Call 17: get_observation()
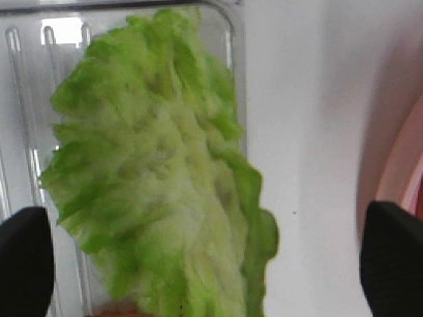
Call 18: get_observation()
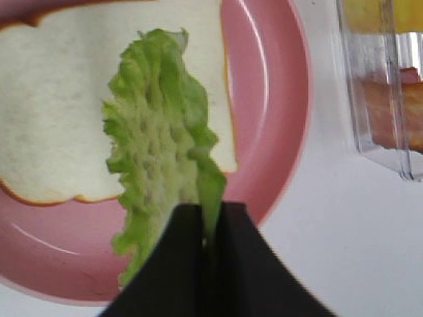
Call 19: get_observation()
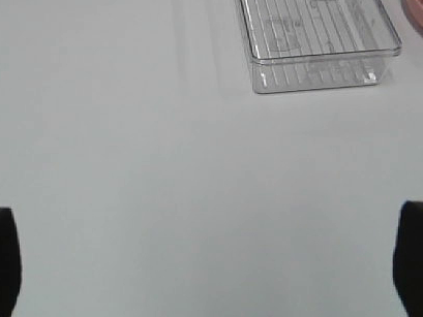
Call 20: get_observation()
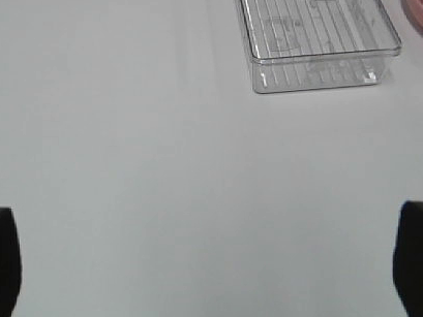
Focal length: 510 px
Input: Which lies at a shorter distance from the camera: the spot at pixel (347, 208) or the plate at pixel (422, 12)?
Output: spot at pixel (347, 208)
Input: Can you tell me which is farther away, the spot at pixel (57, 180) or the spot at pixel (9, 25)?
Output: spot at pixel (9, 25)
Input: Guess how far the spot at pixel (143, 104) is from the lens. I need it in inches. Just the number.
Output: 18.4
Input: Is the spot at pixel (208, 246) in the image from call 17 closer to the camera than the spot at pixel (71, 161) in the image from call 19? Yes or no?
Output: Yes
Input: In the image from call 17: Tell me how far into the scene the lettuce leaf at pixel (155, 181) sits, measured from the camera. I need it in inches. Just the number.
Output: 6.3
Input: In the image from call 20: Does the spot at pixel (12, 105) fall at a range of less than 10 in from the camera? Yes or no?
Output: No
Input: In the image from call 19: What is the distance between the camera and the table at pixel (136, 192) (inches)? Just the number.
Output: 16.3
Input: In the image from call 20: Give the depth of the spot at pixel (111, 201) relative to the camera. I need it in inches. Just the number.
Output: 16.1
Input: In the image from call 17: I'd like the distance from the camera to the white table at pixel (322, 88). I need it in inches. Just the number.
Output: 6.8
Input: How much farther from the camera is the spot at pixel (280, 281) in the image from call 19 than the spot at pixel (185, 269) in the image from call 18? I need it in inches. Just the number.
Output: 11.1
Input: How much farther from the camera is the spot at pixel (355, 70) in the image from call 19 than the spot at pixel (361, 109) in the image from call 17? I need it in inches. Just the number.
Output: 11.2
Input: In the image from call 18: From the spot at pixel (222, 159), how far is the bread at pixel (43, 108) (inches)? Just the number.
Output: 4.0
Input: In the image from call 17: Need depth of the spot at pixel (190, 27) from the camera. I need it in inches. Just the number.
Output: 4.3
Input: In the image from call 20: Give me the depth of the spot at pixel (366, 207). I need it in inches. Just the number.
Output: 16.0
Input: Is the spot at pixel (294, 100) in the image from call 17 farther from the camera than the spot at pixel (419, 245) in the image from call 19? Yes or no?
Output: Yes
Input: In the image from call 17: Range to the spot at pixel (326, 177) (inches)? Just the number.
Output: 7.3
